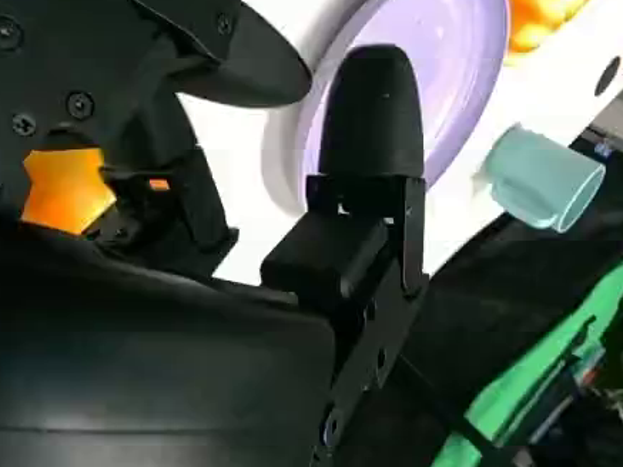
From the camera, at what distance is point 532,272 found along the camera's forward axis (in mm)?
1002

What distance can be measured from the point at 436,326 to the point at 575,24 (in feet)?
1.92

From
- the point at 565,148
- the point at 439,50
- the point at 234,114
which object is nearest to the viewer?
the point at 234,114

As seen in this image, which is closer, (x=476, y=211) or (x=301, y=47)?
(x=301, y=47)

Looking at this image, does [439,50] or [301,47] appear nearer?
[301,47]

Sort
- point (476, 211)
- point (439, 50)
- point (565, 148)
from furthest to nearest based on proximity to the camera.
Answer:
point (476, 211) > point (565, 148) > point (439, 50)

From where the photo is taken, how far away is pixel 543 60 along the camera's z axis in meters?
0.51

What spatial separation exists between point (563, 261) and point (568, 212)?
1.714 feet

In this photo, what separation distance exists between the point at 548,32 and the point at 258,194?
0.813 feet

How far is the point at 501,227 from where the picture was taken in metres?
1.05

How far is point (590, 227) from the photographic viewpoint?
104.2cm

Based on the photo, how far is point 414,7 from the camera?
318 mm

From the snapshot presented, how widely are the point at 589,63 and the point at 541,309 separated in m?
0.50

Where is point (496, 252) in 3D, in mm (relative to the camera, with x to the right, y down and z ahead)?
(344, 36, 1022)

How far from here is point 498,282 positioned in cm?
99.6

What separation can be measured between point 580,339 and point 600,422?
2.32 metres

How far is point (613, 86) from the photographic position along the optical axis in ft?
2.33

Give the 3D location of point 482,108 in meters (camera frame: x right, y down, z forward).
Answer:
(0.129, -0.094, 0.411)

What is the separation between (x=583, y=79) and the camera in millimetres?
614

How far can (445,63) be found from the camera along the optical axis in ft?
1.24

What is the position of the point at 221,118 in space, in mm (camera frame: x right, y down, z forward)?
(-44, -57, 276)

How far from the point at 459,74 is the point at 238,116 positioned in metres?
0.19

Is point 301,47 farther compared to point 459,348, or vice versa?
point 459,348
